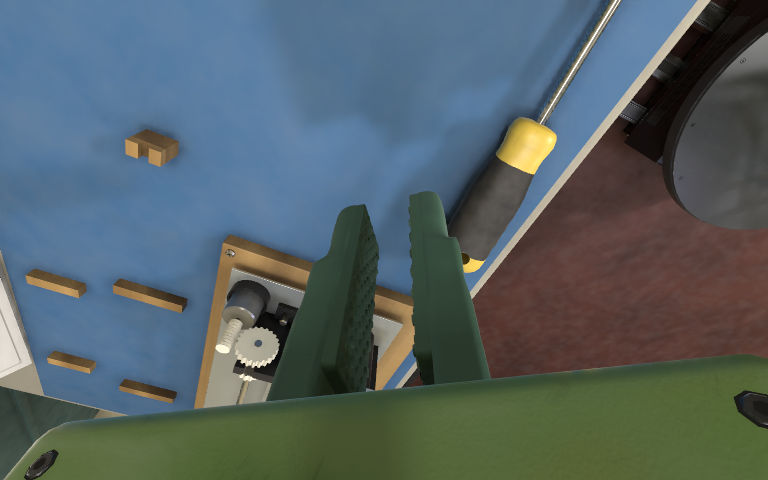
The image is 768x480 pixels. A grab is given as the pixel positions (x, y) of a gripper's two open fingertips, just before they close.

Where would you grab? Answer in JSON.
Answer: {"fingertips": [[18, 266], [99, 295]]}

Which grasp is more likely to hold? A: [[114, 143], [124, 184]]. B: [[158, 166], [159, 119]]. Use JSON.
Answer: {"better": "B", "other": "misses"}

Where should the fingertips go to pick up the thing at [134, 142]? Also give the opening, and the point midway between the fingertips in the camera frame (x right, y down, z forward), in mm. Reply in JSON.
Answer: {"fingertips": [[134, 118], [183, 166]], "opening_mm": 36, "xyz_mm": [-140, -60, 214]}

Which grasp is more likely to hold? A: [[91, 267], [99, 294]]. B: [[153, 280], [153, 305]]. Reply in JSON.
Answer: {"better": "B", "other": "misses"}

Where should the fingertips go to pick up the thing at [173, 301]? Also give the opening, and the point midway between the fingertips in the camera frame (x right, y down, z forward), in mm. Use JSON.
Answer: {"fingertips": [[137, 268], [165, 315]], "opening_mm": 56, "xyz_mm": [-199, 46, 294]}

